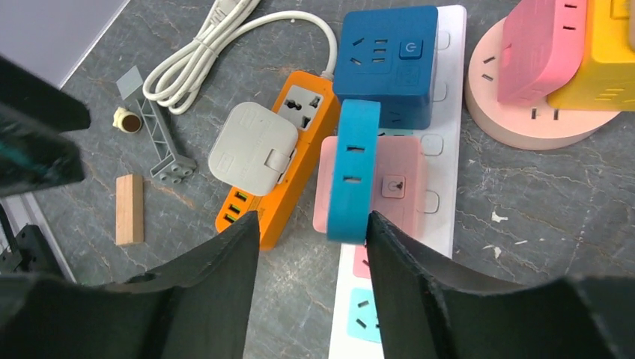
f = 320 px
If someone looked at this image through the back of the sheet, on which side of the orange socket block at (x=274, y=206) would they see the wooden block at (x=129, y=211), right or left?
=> Right
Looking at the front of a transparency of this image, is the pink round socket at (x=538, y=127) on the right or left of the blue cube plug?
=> Right
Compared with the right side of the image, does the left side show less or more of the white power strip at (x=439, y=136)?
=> Less
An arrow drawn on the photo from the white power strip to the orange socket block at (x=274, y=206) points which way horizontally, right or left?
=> Left
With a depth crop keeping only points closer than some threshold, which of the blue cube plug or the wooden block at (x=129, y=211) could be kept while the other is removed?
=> The blue cube plug
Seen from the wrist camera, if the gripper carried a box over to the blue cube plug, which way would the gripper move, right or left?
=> Right
